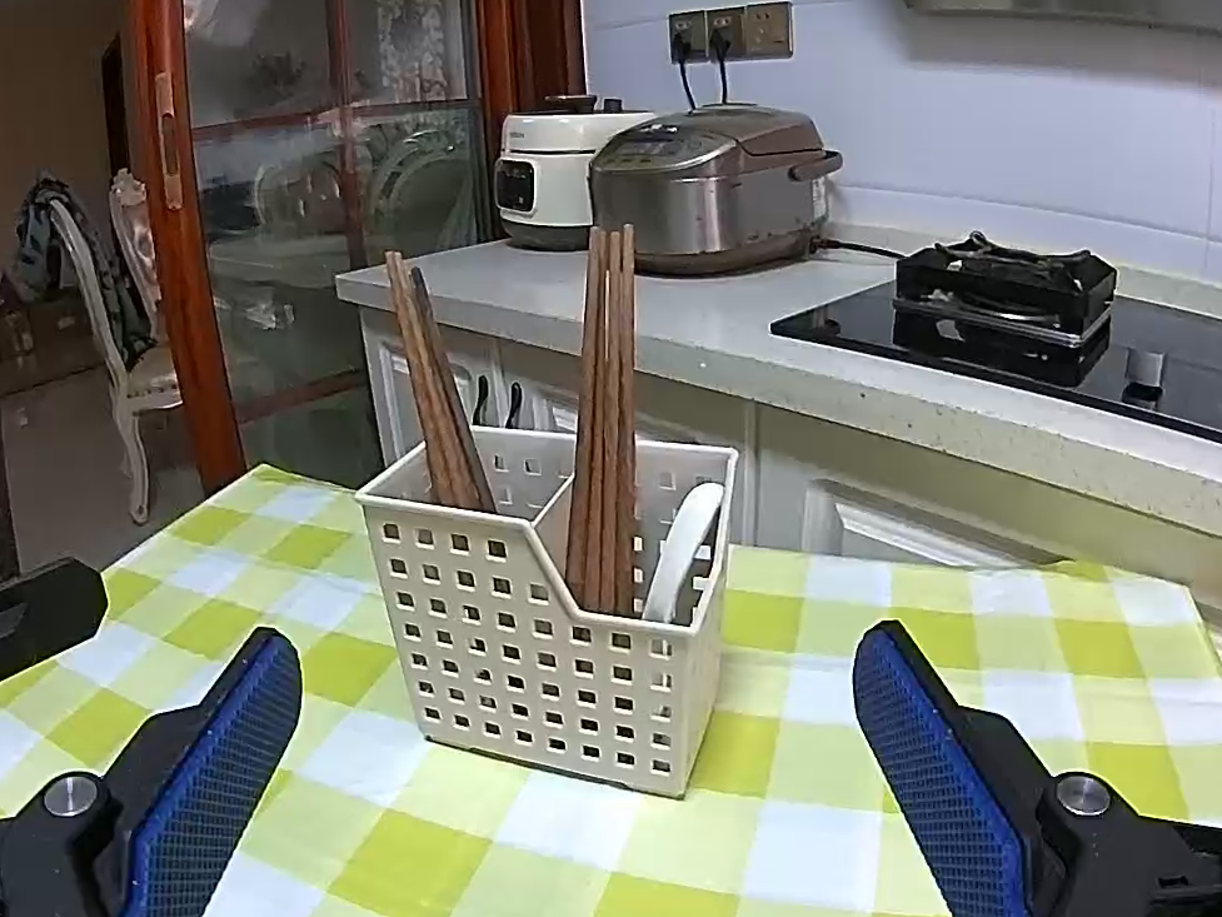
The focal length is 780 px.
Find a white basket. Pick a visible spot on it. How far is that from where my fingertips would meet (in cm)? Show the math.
Where the fingertips would meet: pixel (585, 648), depth ≈ 12.9 cm
White basket: pixel (527, 677), depth ≈ 32.9 cm
Forward = object depth − fingertip depth = 32.9 − 12.9 = 20.0 cm
Right of the fingertips ≈ -2.4 cm
Down from the fingertips ≈ 7.0 cm
Straight-line distance = √(forward² + right² + down²) = √(20.0² + (-2.4)² + 7.0²) = 21.3 cm
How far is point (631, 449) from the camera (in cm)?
35.0
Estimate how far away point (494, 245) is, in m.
1.34
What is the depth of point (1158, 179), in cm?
76.3
